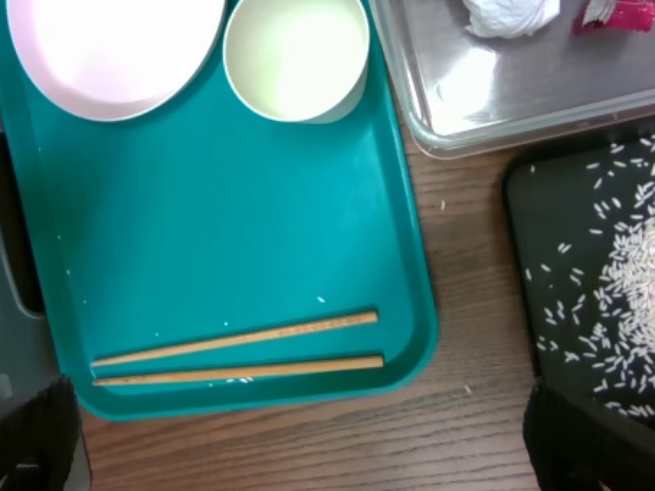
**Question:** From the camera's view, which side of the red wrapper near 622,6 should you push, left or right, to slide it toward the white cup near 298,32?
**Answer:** right

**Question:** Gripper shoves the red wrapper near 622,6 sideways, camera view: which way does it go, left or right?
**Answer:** right

